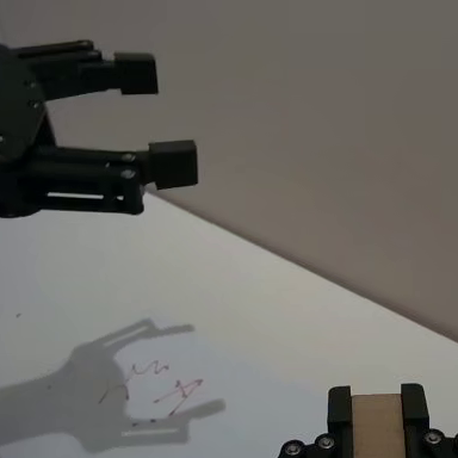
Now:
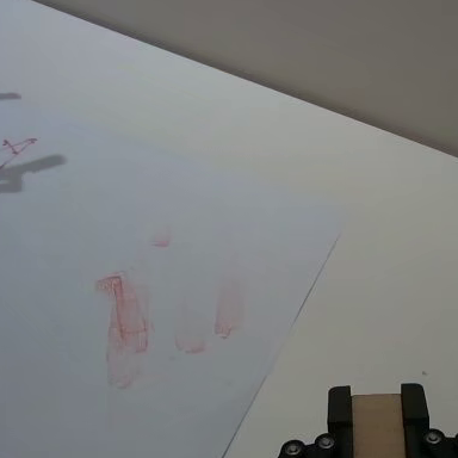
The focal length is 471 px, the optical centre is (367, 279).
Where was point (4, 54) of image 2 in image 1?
[185, 281]
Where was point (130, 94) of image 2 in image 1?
[281, 327]
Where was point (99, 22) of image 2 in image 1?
[259, 241]
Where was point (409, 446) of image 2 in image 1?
on the gripper
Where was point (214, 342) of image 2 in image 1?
out of view
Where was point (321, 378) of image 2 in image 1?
out of view
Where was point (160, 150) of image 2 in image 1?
[303, 396]
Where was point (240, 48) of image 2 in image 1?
[377, 276]
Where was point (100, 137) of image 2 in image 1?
[253, 378]
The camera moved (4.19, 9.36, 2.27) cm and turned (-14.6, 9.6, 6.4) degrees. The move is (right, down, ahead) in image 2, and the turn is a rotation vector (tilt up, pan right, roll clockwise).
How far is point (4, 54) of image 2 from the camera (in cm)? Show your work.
Match in image 1: (185, 281)
Lens distortion: too large to triangulate
Depth by eye: about 35.3 cm
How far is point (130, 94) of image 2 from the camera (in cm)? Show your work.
Match in image 1: (281, 327)
Lens distortion: small
Corrected for the turn = (281, 327) rotated by (14.6, -9.6, -6.4) degrees = (195, 220)
Shift in y = 220 - 94 = 126 px
Pixels from centre = 220 - 279 = -59 px
Depth = (focal length * move down - pixels from centre * move ahead) / shift = (471 * 9.36 - (-59) * 2.27) / 126 = (4408.56 - (-133.93)) / 126 = 4542.49 / 126 = 36.1 cm
